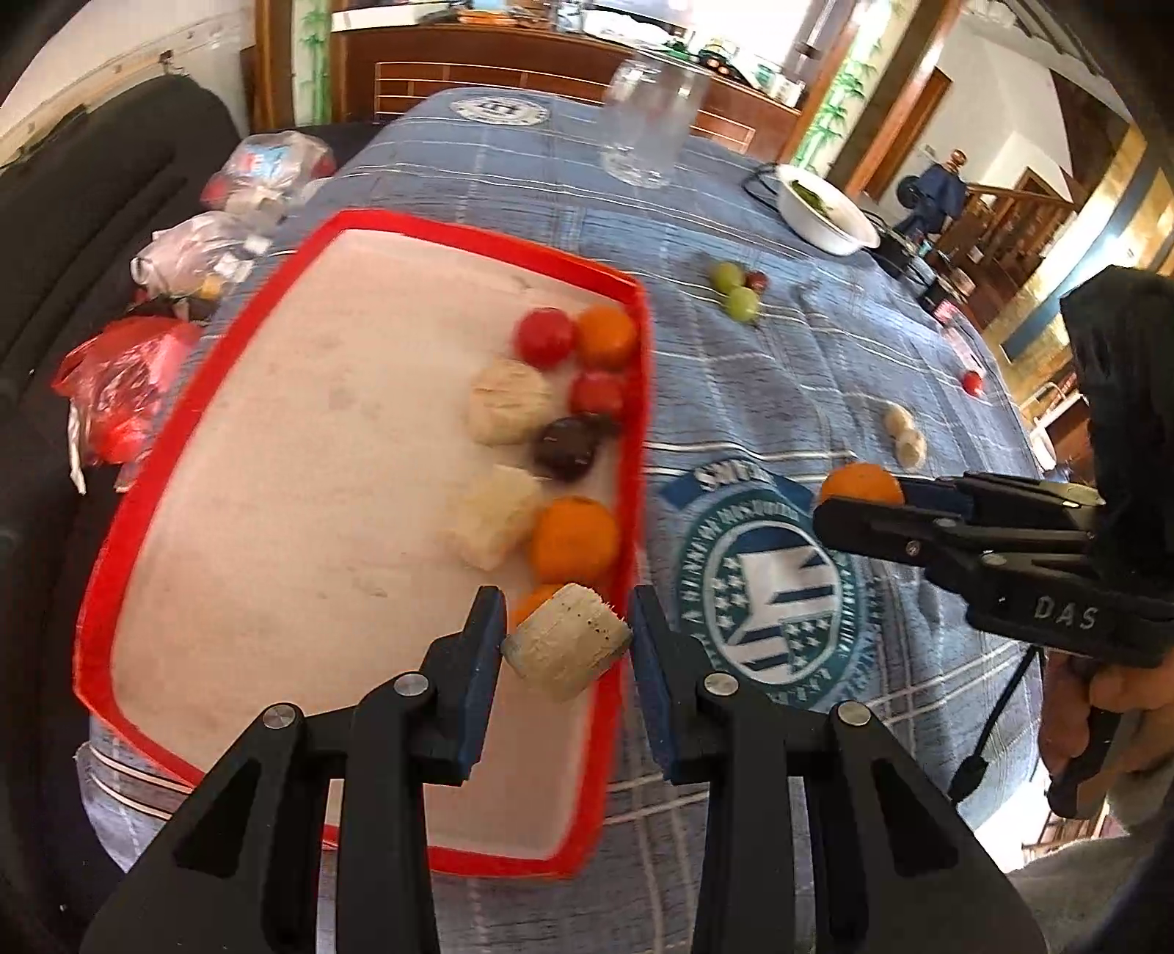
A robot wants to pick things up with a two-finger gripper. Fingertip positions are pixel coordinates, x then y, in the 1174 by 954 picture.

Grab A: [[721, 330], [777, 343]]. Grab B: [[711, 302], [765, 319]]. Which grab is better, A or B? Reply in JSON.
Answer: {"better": "B", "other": "misses"}

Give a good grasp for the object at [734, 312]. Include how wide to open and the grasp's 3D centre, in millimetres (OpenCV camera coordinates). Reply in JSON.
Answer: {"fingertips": [[704, 304], [768, 314]], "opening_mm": 67, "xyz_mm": [130, -130, 305]}

